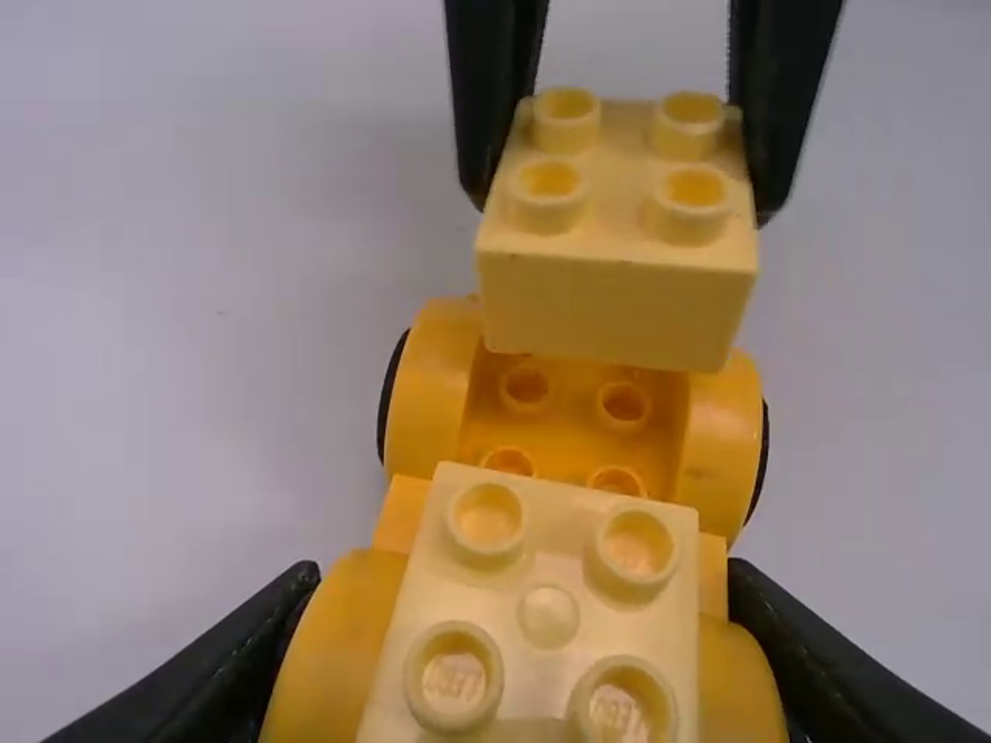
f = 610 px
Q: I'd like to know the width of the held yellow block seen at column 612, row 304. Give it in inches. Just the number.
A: 1.3
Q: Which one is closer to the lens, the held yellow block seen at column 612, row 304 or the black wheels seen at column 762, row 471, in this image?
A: held yellow block
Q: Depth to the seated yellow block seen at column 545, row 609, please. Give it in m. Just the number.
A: 0.063
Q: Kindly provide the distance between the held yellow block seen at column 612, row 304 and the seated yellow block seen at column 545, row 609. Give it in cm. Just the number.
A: 3.6
